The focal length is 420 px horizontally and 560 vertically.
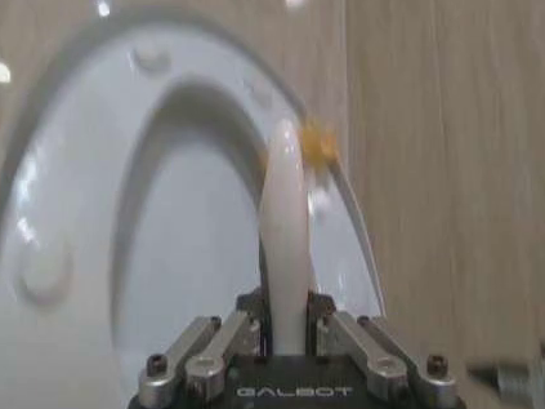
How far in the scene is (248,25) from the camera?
884 millimetres

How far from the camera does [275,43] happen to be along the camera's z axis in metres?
0.912

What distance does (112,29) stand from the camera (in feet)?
1.446

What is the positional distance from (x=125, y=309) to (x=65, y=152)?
110mm

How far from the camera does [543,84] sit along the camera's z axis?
0.661m

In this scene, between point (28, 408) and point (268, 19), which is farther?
point (268, 19)

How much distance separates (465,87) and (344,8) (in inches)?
15.49

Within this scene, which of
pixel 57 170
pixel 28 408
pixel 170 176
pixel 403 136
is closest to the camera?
pixel 28 408

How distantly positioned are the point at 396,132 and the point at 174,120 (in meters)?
0.614

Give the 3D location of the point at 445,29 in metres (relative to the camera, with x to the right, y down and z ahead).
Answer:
(0.347, -0.265, 0.829)

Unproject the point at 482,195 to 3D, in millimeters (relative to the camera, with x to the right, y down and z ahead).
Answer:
(363, -12, 725)

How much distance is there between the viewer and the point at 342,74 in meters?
1.003

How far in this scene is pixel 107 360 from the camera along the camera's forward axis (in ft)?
0.995

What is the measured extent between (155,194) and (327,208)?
0.184 metres

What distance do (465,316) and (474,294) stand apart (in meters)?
0.032

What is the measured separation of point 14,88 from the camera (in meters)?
0.615

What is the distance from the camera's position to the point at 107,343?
0.306 m

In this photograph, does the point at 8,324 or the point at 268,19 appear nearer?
the point at 8,324

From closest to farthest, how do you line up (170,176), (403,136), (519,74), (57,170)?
(57,170) < (170,176) < (519,74) < (403,136)

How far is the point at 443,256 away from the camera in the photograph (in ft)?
2.484

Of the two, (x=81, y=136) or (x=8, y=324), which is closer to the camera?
(x=8, y=324)

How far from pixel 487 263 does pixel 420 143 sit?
23.6 centimetres

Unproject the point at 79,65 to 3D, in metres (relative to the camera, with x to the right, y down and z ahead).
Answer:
(-0.175, -0.094, 0.370)
